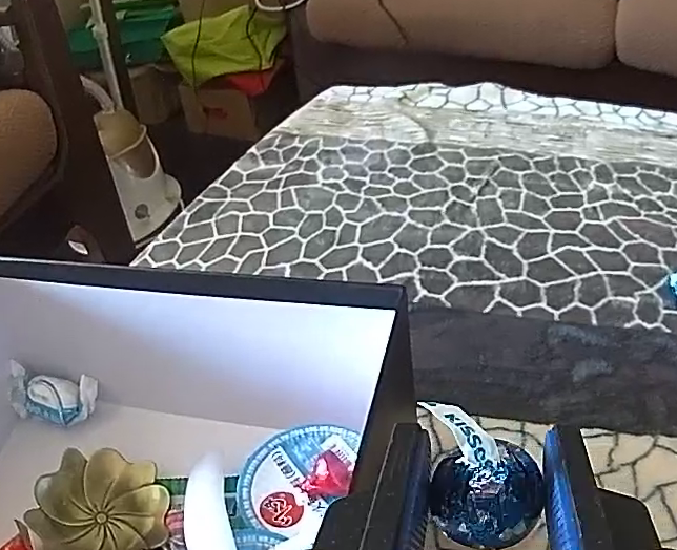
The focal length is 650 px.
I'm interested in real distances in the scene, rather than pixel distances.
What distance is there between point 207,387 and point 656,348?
28.5cm

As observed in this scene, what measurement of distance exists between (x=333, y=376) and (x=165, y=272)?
0.10m

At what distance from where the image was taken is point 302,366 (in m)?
0.33

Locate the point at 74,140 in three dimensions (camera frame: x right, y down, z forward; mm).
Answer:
(-451, -220, 1011)

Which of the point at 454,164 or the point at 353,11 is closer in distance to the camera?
the point at 454,164

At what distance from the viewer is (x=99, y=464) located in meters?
0.35

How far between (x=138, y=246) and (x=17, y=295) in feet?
3.11

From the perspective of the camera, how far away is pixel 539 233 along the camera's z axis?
0.50 m

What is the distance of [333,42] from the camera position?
1.27 metres

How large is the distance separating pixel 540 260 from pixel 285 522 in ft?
0.95

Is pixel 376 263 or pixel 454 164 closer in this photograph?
pixel 376 263

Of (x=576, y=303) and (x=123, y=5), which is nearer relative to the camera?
(x=576, y=303)

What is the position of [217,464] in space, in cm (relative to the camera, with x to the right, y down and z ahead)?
(-6.6, 9.7, 32.6)

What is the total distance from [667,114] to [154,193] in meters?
1.05

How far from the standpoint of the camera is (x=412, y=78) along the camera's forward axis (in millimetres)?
1232

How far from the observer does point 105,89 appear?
138.9 centimetres

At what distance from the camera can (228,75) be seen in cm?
149.1

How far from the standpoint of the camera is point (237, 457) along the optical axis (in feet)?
1.20

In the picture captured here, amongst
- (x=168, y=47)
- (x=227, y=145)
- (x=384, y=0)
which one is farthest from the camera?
(x=227, y=145)

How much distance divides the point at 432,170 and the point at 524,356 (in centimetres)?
24.8

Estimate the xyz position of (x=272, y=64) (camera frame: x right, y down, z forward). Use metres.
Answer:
(-0.168, -0.489, 1.468)

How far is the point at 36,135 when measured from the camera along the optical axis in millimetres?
922

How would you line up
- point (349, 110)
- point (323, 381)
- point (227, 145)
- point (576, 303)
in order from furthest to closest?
point (227, 145) > point (349, 110) > point (576, 303) > point (323, 381)
